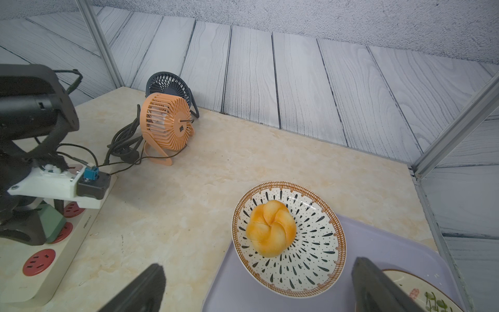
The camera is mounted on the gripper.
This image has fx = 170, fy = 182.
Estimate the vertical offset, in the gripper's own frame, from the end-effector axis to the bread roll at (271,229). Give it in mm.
Down by 136 mm
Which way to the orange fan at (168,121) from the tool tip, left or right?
Left
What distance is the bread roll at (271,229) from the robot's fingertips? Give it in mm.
~214 mm
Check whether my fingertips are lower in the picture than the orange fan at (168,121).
Yes
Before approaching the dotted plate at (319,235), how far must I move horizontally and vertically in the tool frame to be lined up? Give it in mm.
Right by 127 mm; down by 163 mm
